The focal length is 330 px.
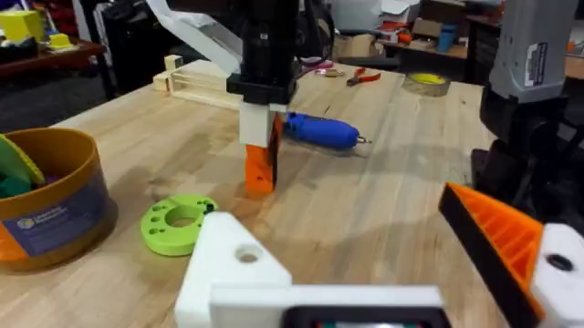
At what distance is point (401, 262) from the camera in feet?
1.185

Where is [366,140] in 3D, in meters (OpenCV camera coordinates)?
(0.136, -0.047, 0.586)

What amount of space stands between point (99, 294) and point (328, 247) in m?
0.234

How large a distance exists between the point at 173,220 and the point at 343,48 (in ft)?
4.735

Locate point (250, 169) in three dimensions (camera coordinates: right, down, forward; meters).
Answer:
(-0.051, 0.002, 0.433)

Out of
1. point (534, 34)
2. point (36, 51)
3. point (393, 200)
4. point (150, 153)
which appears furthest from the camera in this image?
point (36, 51)

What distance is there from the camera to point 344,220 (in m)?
0.413

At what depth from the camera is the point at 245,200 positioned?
0.437 meters

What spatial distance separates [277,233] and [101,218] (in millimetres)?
194

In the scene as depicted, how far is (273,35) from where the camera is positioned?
31.3cm

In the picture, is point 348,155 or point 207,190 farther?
point 348,155

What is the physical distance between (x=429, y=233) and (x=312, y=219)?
5.55 inches

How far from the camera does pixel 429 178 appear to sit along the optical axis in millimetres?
499

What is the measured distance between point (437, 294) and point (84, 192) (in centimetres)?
33.1

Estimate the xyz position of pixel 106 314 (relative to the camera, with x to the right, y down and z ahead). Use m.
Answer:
(-0.164, 0.132, 0.297)

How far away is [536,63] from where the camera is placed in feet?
1.118

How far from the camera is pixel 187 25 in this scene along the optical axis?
0.346 meters

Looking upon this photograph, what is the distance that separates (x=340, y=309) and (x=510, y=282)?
0.373ft

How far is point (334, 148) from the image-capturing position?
1.830ft

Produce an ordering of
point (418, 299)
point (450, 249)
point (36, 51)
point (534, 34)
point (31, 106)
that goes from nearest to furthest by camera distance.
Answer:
point (418, 299) → point (534, 34) → point (450, 249) → point (36, 51) → point (31, 106)

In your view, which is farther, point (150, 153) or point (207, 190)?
point (150, 153)

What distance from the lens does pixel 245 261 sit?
0.137 metres

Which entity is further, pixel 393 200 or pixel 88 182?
pixel 393 200
